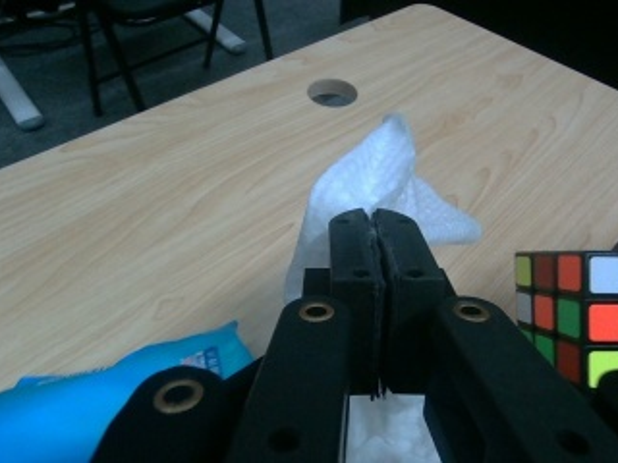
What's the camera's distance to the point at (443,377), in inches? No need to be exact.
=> 3in
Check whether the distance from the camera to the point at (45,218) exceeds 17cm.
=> yes
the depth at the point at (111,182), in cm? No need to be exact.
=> 33cm
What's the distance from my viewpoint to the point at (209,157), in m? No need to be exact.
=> 0.35m
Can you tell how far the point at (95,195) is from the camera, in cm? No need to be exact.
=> 32cm
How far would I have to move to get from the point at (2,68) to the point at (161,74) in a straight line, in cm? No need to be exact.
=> 51cm
